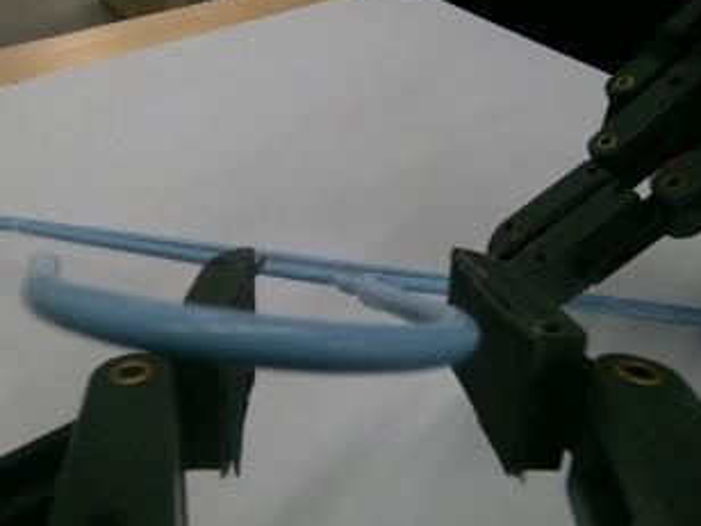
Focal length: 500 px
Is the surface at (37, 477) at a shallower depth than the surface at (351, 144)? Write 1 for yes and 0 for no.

1

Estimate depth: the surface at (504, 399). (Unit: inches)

3.2

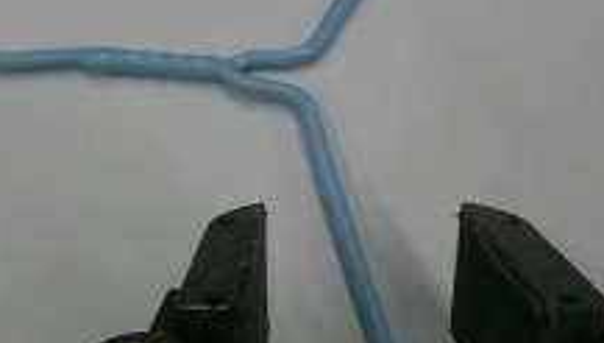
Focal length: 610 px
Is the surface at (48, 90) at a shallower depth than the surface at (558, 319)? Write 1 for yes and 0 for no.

0

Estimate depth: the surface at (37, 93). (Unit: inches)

5.7

